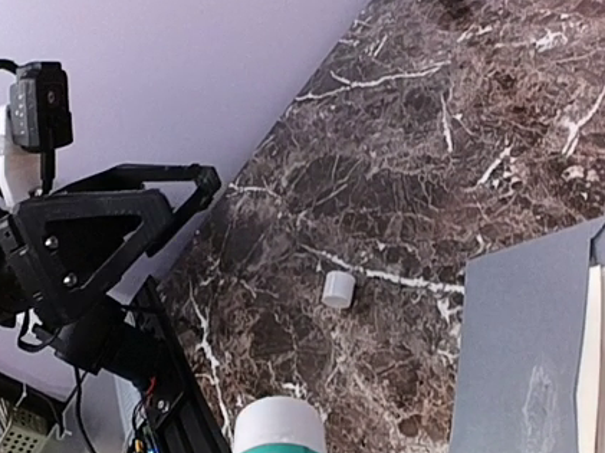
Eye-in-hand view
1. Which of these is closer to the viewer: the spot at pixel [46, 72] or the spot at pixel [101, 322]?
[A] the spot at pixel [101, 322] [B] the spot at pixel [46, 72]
B
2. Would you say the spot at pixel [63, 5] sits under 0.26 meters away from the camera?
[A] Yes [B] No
B
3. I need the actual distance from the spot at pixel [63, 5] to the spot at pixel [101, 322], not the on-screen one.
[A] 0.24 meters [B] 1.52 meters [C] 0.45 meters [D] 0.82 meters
C
